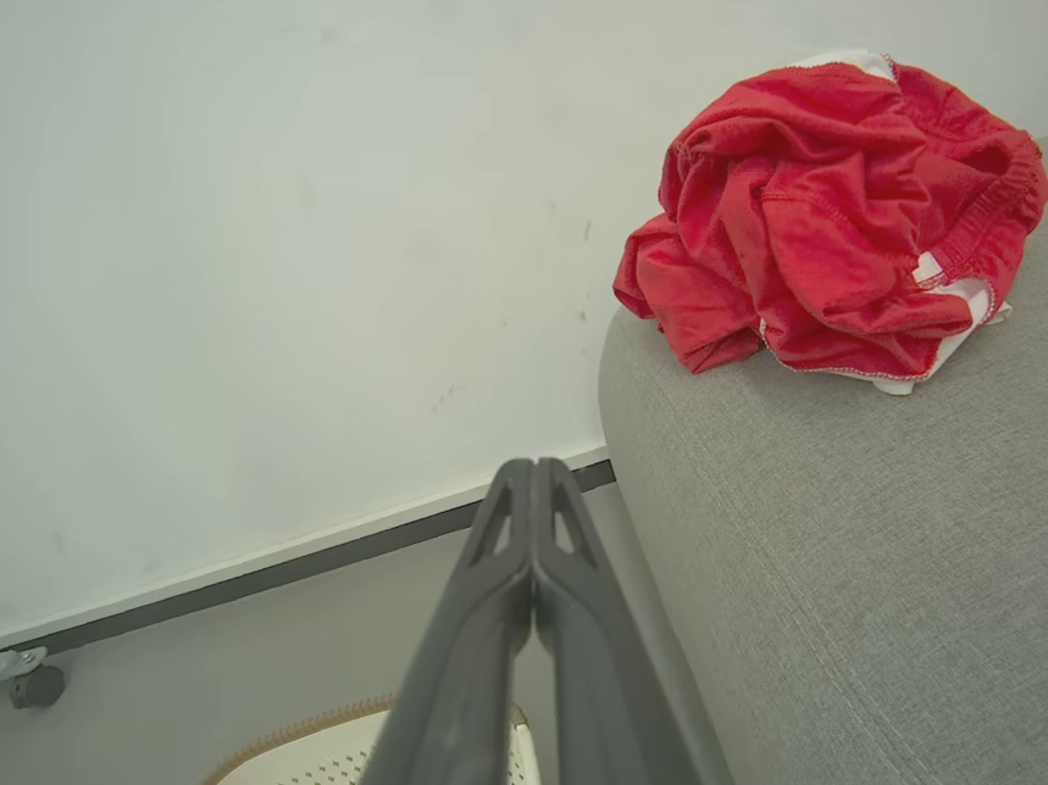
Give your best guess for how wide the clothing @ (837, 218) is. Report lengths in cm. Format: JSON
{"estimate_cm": 19.7}
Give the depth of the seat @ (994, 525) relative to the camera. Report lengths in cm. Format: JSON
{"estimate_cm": 22.9}
